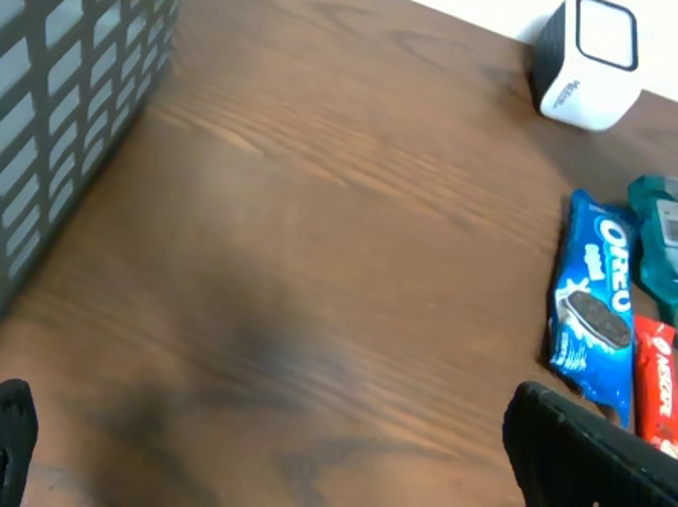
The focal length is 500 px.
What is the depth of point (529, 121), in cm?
51.3
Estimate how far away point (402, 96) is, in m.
0.48
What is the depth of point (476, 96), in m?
0.52
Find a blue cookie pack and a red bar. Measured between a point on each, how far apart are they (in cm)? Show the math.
Blue cookie pack: at (591, 297), depth ≈ 35.9 cm
Red bar: at (658, 393), depth ≈ 33.3 cm
Gap in the image plane ≈ 6.9 cm
Depth gap = 35.9 - 33.3 = 2.6 cm
Distance = √(gap in the image plane² + depth gap²) = √(6.9² + 2.6²) = 7.4 cm
